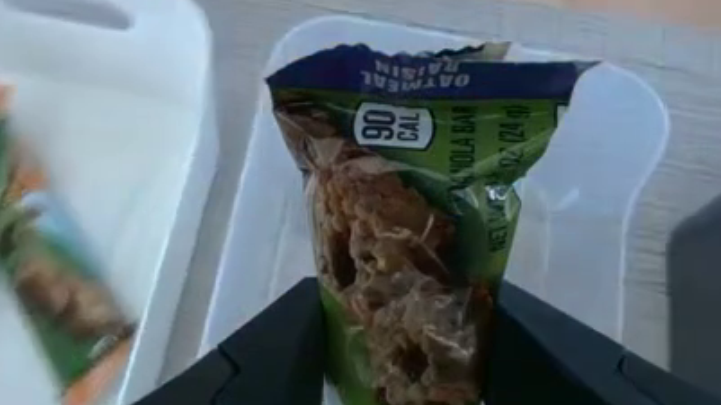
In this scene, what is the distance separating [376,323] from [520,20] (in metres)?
0.264

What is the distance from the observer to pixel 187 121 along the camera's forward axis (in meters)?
0.270

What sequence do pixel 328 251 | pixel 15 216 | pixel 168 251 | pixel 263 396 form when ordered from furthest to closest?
pixel 15 216, pixel 168 251, pixel 328 251, pixel 263 396

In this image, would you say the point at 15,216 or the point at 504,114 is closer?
the point at 504,114

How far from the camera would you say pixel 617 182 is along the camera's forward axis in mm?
236

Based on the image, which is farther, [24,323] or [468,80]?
[24,323]

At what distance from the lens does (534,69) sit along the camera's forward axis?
3.09 inches

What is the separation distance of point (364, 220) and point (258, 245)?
185mm

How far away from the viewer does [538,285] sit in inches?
10.51

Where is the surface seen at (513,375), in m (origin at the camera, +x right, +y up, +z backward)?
(0.021, -0.024, -0.083)

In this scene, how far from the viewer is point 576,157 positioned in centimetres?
25.4

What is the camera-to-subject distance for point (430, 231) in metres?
0.081

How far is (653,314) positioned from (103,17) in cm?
26.8

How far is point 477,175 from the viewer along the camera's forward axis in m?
0.080

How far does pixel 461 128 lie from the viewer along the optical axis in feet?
0.258

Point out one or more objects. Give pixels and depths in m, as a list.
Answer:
- green-and-purple wrapped granola bar [416, 258]: 0.082 m

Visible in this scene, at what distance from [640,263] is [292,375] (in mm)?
245

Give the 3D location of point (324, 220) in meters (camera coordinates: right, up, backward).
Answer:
(-0.005, -0.003, -0.083)
